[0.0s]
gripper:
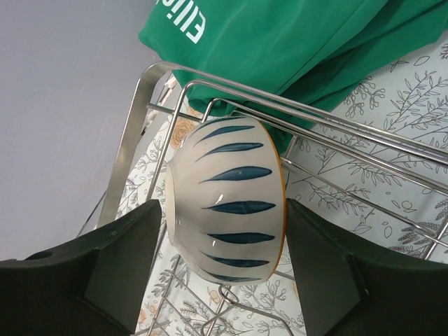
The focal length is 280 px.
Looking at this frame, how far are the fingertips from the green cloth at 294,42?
104 mm
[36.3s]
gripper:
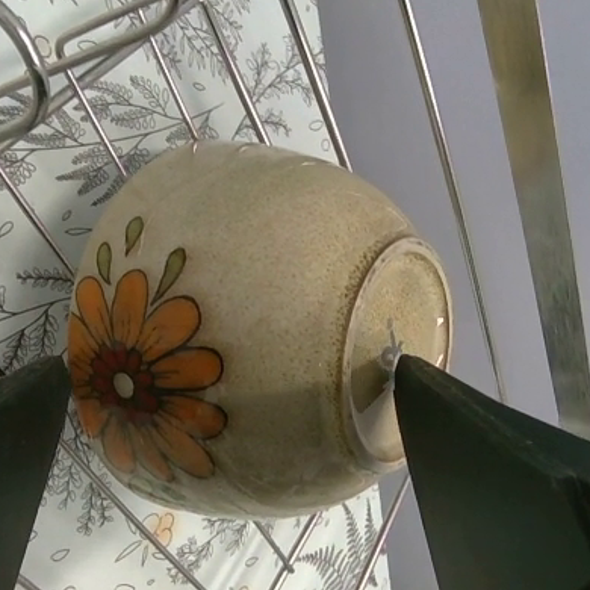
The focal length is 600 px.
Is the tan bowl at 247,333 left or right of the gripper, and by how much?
right: 5 mm
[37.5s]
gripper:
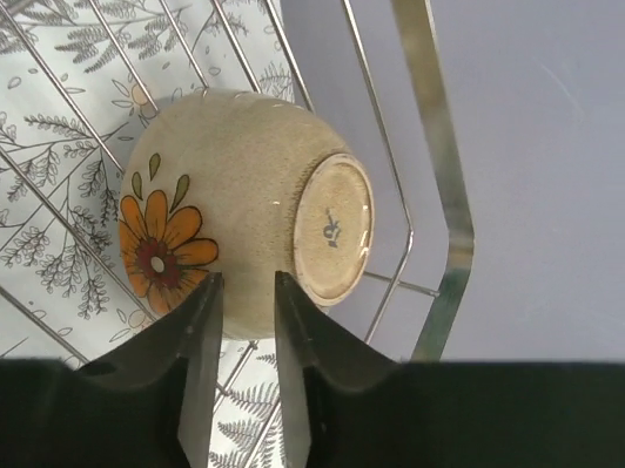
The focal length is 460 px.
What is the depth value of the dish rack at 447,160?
212 mm
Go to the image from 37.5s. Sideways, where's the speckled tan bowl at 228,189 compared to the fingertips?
left: 6 mm
